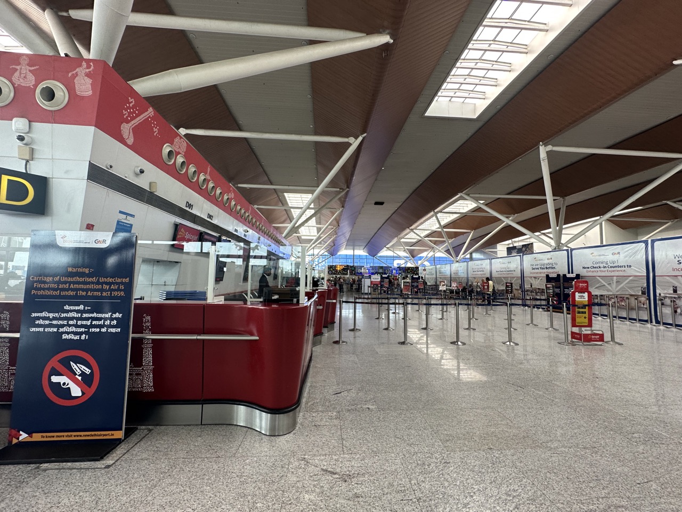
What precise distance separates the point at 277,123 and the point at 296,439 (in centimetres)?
1237

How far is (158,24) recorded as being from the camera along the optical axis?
5.70 meters

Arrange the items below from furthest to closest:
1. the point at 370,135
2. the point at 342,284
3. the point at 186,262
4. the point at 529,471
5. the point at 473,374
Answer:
the point at 342,284 > the point at 370,135 > the point at 473,374 > the point at 186,262 > the point at 529,471

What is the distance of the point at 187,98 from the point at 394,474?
1112 centimetres

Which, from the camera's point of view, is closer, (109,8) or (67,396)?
(67,396)

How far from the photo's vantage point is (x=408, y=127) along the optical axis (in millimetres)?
13000

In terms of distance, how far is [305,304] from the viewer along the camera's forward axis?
381cm

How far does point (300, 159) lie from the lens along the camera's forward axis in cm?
1745

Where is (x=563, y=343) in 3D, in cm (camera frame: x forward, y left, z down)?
(823, -559, 220)

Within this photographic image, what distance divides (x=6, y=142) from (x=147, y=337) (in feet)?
9.80

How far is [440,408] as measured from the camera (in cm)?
386

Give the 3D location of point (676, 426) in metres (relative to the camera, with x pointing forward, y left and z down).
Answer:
(3.43, -3.52, 1.79)

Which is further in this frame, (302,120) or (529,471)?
(302,120)

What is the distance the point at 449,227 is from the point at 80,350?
37.5 meters

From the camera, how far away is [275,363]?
3.27 m

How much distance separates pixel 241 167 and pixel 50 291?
15.2 m

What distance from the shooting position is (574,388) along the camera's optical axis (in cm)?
467

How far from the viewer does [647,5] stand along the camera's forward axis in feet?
21.7

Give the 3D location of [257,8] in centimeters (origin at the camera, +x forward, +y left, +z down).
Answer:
(721, 184, -545)

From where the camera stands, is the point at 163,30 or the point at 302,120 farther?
the point at 302,120

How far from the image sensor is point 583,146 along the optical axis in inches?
580

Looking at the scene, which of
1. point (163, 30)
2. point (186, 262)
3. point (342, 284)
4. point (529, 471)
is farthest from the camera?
point (342, 284)

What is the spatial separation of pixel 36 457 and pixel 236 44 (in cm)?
911
